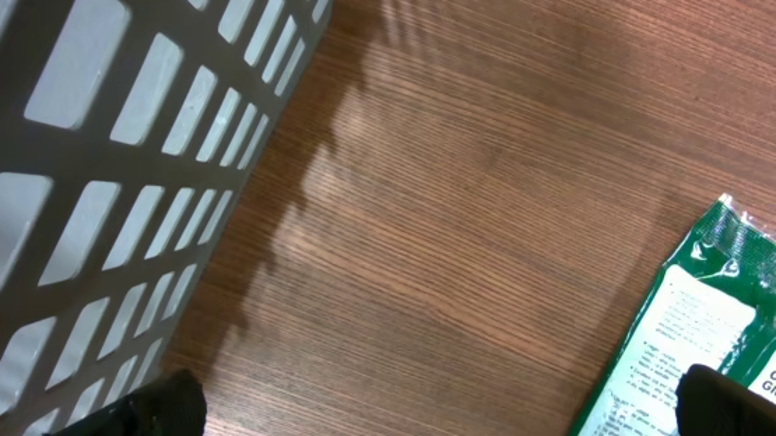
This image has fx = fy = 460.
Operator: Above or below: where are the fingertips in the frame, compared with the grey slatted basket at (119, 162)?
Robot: Below.
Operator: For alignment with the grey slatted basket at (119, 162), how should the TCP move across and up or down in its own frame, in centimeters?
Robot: Left: 8 cm, up: 4 cm.
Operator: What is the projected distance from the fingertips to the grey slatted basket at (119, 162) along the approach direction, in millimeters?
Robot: Approx. 33 mm.
